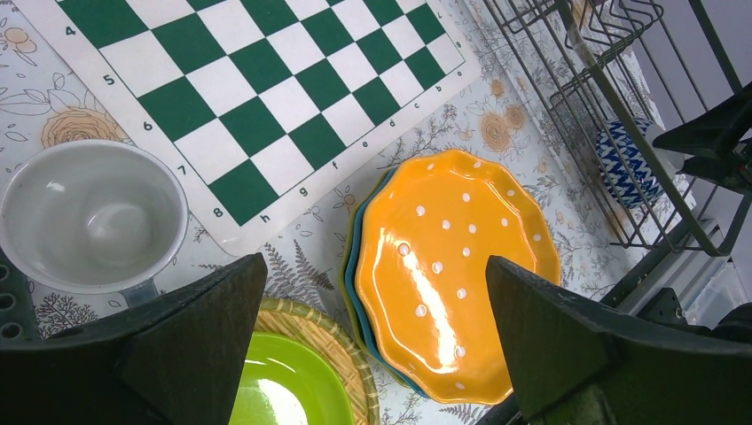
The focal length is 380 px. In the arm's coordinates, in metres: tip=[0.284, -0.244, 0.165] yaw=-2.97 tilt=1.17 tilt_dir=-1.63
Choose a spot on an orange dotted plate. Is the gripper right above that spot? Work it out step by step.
Orange dotted plate: pixel (452, 214)
Where the gripper would land: (277, 284)
Gap right in the picture ~ 0.129 m
Gap up in the picture ~ 0.058 m
Picture right, in the arm's axes = (cos(yaw), sin(yaw)) = (cos(-2.97), sin(-2.97)) = (-0.985, -0.171)
Picture up, in the arm's axes = (-sin(yaw), cos(yaw)) = (0.171, -0.985)
Move = gap right * picture right + gap up * picture up = 0.129 * (-0.985, -0.171) + 0.058 * (0.171, -0.985) = (-0.117, -0.079) m
New position = tip + move = (0.284, -0.244) + (-0.117, -0.079) = (0.167, -0.323) m
Distance to move = sqrt((-0.117)**2 + (-0.079)**2) = 0.141 m
Lined up (within 0.02 m)? 0.141 >= 0.02, so no
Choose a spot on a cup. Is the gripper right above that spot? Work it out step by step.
Cup: pixel (95, 205)
Where the gripper would land: (277, 284)
Gap right in the picture ~ -0.117 m
Gap up in the picture ~ 0.045 m
Picture right, in the arm's axes = (cos(yaw), sin(yaw)) = (cos(-2.97), sin(-2.97)) = (-0.985, -0.171)
Picture up, in the arm's axes = (-sin(yaw), cos(yaw)) = (0.171, -0.985)
Move = gap right * picture right + gap up * picture up = -0.117 * (-0.985, -0.171) + 0.045 * (0.171, -0.985) = (0.123, -0.024) m
New position = tip + move = (0.284, -0.244) + (0.123, -0.024) = (0.407, -0.268) m
Distance to move = sqrt(0.123**2 + (-0.024)**2) = 0.125 m
Lined up (within 0.02 m)? 0.125 >= 0.02, so no
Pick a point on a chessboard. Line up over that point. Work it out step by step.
Chessboard: pixel (264, 90)
Where the gripper would land: (277, 284)
Gap right in the picture ~ -0.022 m
Gap up in the picture ~ 0.151 m
Picture right, in the arm's axes = (cos(yaw), sin(yaw)) = (cos(-2.97), sin(-2.97)) = (-0.985, -0.171)
Picture up, in the arm's axes = (-sin(yaw), cos(yaw)) = (0.171, -0.985)
Move = gap right * picture right + gap up * picture up = -0.022 * (-0.985, -0.171) + 0.151 * (0.171, -0.985) = (0.047, -0.145) m
New position = tip + move = (0.284, -0.244) + (0.047, -0.145) = (0.331, -0.389) m
Distance to move = sqrt(0.047**2 + (-0.145)**2) = 0.152 m
Lined up already (within 0.02 m)? 0.152 >= 0.02, so no
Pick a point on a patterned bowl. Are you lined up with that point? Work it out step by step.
Patterned bowl: pixel (612, 168)
Where the gripper would land: (277, 284)
Gap right in the picture ~ 0.380 m
Gap up in the picture ~ 0.145 m
Picture right, in the arm's axes = (cos(yaw), sin(yaw)) = (cos(-2.97), sin(-2.97)) = (-0.985, -0.171)
Picture up, in the arm's axes = (-sin(yaw), cos(yaw)) = (0.171, -0.985)
Move = gap right * picture right + gap up * picture up = 0.380 * (-0.985, -0.171) + 0.145 * (0.171, -0.985) = (-0.350, -0.208) m
New position = tip + move = (0.284, -0.244) + (-0.350, -0.208) = (-0.066, -0.452) m
Distance to move = sqrt((-0.350)**2 + (-0.208)**2) = 0.407 m
Lined up (within 0.02 m)? 0.407 >= 0.02, so no
